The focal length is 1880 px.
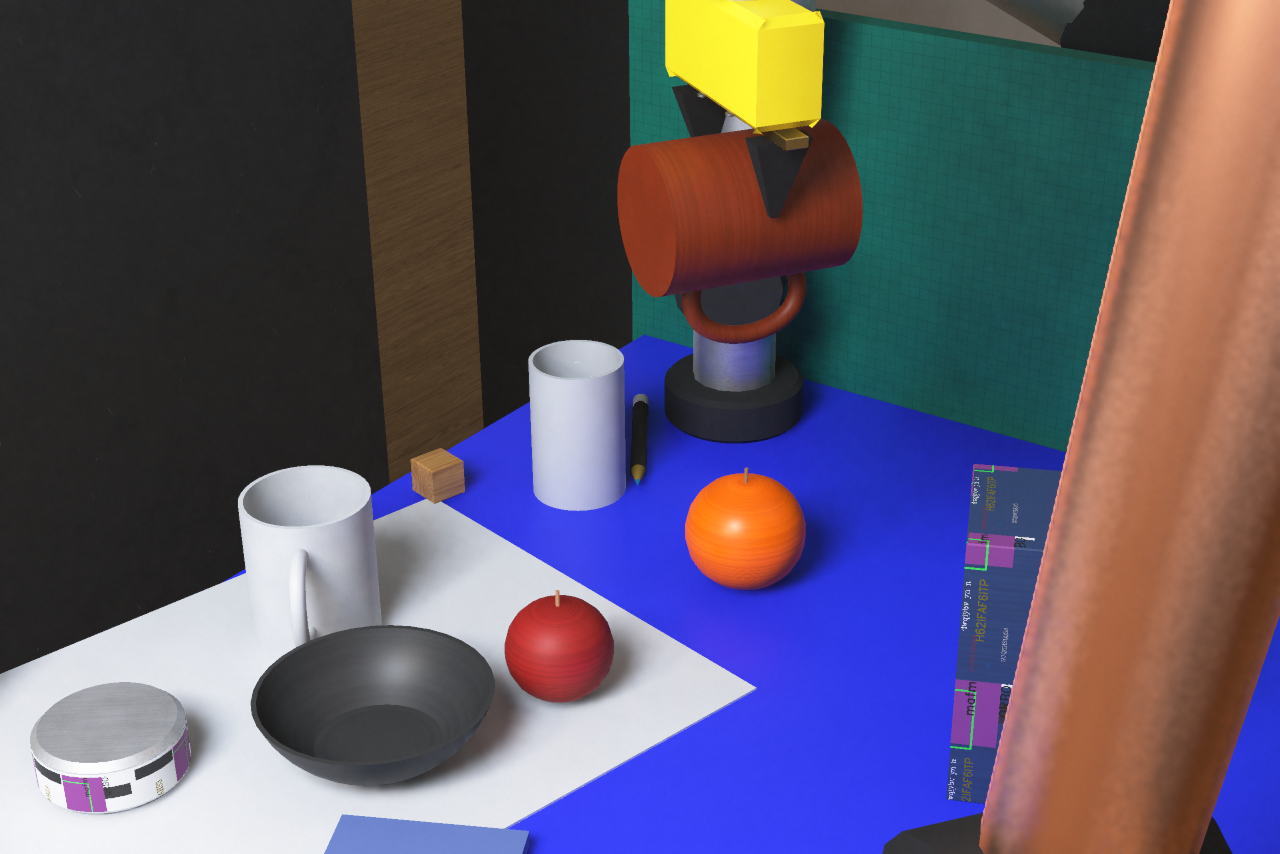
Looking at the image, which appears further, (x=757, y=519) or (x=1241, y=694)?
(x=757, y=519)

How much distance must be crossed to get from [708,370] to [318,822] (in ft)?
1.74

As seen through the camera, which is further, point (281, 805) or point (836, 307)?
point (836, 307)

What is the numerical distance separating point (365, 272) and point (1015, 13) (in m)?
0.72

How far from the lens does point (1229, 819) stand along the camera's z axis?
1.03 m

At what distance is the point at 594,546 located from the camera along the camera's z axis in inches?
50.94

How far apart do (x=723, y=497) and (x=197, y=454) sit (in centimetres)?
64.8

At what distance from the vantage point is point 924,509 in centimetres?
133.6

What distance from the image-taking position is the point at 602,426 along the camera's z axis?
1315 millimetres

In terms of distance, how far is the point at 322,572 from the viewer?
3.734 ft

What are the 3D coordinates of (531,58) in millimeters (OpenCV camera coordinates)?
(-159, -540, 2756)

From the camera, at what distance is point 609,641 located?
3.653 feet

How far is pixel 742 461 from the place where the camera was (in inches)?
55.25

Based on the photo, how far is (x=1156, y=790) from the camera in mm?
642

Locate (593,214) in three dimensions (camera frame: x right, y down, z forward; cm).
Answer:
(-6.9, -31.6, 279.9)

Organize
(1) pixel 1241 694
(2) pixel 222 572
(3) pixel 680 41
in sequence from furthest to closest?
(2) pixel 222 572 > (3) pixel 680 41 > (1) pixel 1241 694

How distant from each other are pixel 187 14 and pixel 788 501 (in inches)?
26.99
